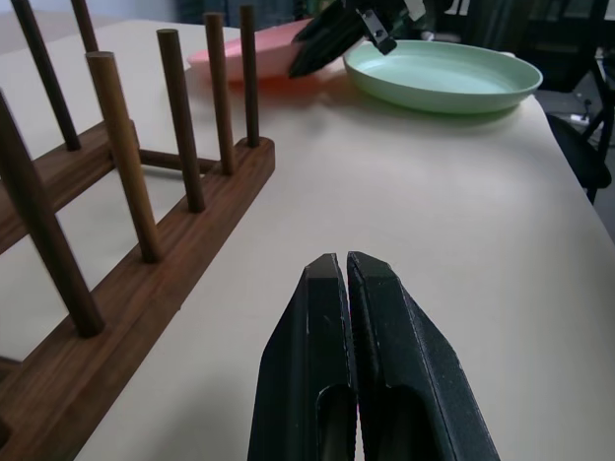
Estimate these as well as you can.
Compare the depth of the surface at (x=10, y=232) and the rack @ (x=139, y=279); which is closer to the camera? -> The rack @ (x=139, y=279)
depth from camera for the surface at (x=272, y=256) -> Around 0.194 m
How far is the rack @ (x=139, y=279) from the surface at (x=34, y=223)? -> Around 0.047 m
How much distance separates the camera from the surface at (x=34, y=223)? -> Around 0.112 m
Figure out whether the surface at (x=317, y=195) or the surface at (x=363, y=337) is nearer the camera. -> The surface at (x=363, y=337)
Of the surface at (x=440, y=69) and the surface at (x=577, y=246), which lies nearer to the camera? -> The surface at (x=577, y=246)
